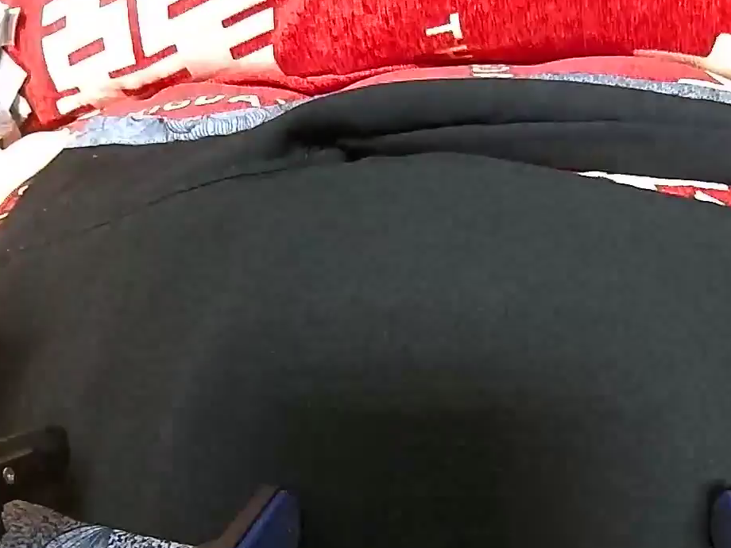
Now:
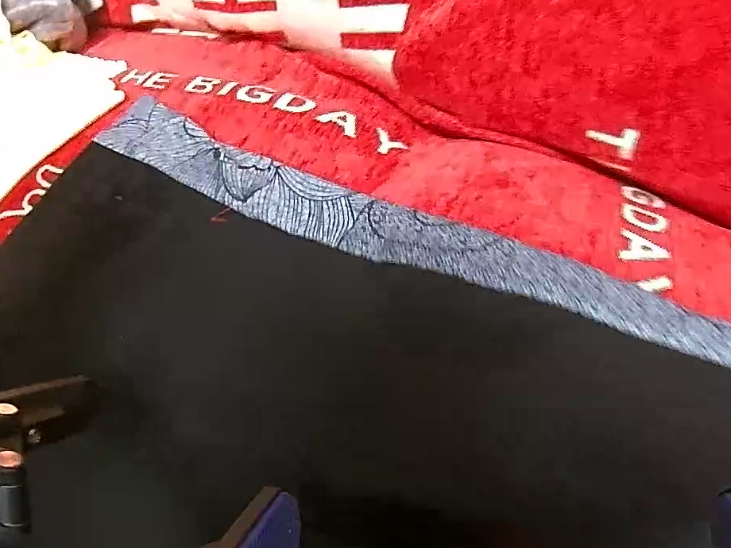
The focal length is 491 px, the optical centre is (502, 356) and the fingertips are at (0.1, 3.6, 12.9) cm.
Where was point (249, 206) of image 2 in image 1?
[193, 134]
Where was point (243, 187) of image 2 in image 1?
[186, 126]
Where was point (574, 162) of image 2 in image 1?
[429, 65]
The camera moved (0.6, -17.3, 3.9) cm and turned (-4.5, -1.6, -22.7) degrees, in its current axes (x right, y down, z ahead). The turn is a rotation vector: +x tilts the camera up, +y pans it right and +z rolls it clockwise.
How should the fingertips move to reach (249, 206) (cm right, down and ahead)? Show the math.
In image 1: (193, 134)
Lens distortion: too large to triangulate
Depth by eye ~ 22.1 cm
Right of the camera ~ -13.1 cm
Down from the camera ~ -7.7 cm
Offset = (right, down, depth) - fingertips = (-13.1, -7.7, 22.1) - (0.1, 3.6, 12.9) = (-13.2, -11.3, 9.2) cm
Between the fingers? no
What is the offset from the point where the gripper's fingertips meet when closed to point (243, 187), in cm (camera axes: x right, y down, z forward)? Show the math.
In image 1: (186, 126)
Lens distortion: too large to triangulate
Depth by eye ~ 22.9 cm
Right of the camera ~ -14.1 cm
Down from the camera ~ -9.2 cm
Offset = (right, down, depth) - fingertips = (-14.1, -9.2, 22.9) - (0.1, 3.6, 12.9) = (-14.2, -12.8, 10.0) cm
Between the fingers? no
